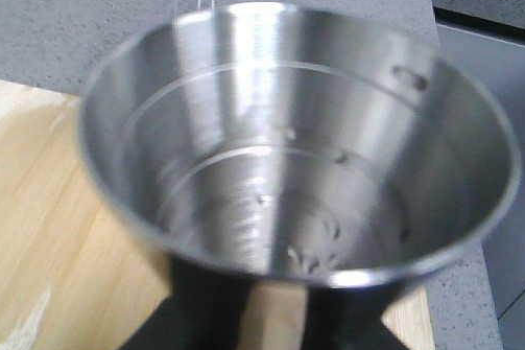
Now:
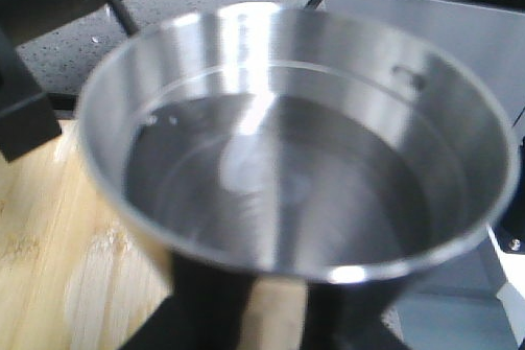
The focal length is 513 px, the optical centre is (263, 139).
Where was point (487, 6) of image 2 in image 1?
out of view
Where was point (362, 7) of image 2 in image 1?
[469, 51]
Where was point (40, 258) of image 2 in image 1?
hidden
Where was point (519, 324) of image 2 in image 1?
out of view
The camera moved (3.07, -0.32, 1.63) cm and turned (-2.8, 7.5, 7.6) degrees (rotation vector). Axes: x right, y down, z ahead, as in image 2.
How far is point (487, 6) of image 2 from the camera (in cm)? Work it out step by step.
Match in image 1: out of view, so can't triangulate
Estimated depth: about 72.7 cm
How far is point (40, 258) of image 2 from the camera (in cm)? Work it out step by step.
Match in image 1: hidden, so can't triangulate
Estimated depth: about 22.0 cm
